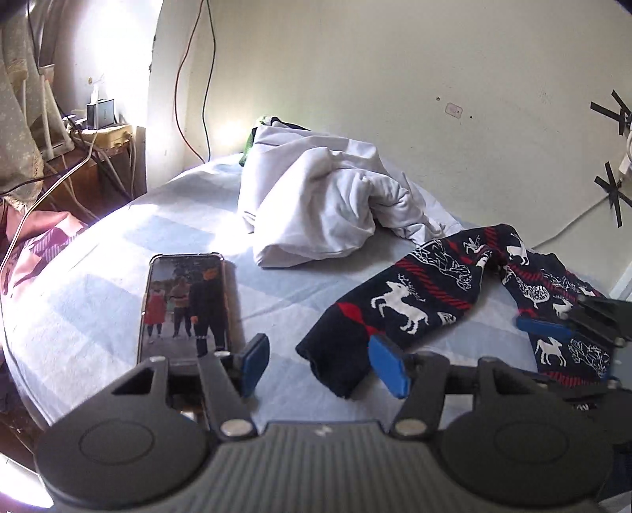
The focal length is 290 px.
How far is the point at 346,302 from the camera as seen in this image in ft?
0.900

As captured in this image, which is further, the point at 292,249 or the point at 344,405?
the point at 292,249

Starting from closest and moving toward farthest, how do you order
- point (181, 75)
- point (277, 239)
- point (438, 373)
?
point (438, 373)
point (277, 239)
point (181, 75)

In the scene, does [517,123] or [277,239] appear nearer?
[277,239]

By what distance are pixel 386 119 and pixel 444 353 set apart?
1.473 feet

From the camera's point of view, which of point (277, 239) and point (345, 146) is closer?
point (277, 239)

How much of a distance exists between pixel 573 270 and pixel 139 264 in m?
0.934

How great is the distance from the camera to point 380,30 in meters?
0.408

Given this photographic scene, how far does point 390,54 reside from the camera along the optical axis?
434 mm

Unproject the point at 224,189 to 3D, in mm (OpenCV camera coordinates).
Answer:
(-154, -129, 442)

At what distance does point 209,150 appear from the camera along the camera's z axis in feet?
2.053

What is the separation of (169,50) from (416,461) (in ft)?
2.474

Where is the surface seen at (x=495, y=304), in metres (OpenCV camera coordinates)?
(0.241, 0.048, 0.356)

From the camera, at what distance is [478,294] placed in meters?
0.327

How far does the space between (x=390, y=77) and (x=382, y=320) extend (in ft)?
1.512

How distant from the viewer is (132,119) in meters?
0.510

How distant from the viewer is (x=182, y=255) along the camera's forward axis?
0.297m

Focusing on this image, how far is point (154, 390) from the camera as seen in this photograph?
0.226 feet

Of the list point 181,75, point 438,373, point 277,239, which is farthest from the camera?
point 181,75

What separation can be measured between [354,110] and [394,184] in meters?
0.238

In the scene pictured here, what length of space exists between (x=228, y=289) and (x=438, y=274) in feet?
0.768

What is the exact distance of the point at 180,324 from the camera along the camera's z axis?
231mm

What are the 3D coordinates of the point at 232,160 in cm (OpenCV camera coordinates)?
(-17.7, -22.2, 54.8)
